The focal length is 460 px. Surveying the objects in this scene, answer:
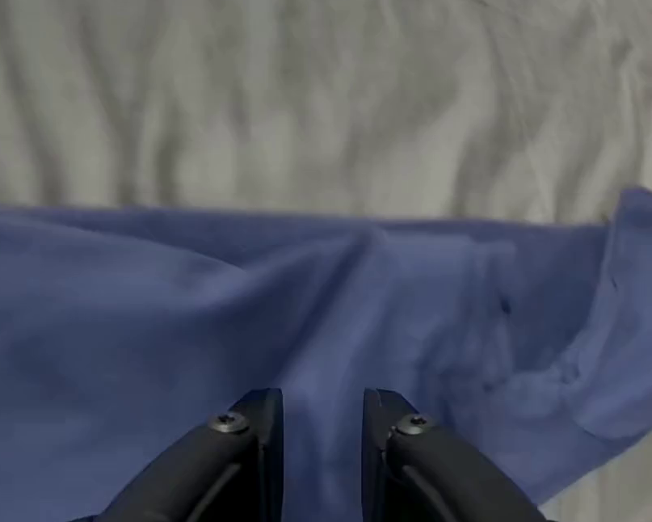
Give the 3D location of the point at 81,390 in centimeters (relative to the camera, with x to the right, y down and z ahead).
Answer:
(-6.9, 3.9, 11.7)

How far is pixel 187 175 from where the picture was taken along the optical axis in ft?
0.492

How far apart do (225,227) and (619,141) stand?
0.298 meters

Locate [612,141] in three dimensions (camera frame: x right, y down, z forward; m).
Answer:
(0.209, -0.080, 0.284)

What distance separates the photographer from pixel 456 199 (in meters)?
0.200

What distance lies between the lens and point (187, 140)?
6.00 inches

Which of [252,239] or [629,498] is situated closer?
[252,239]

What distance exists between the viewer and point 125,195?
0.139 meters

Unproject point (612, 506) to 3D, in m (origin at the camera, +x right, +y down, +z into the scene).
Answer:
(0.163, 0.149, 0.213)

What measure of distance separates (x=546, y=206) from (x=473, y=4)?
5.40 inches

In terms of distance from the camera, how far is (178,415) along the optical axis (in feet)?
0.417

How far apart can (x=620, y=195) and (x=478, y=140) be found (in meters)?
0.129

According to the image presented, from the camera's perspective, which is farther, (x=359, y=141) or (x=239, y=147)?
(x=359, y=141)

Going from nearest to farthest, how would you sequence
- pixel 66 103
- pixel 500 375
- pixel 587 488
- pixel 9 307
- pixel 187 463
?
1. pixel 187 463
2. pixel 9 307
3. pixel 66 103
4. pixel 500 375
5. pixel 587 488

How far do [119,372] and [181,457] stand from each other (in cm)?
5.3

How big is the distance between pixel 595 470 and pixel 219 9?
0.961 ft

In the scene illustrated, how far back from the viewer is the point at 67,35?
14.0cm

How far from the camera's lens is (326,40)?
190 millimetres

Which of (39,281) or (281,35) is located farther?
(281,35)

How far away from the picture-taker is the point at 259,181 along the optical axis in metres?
0.161

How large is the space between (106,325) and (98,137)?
0.064 m

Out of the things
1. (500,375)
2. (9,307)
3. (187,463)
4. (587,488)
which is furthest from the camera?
(587,488)

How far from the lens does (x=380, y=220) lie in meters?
0.179
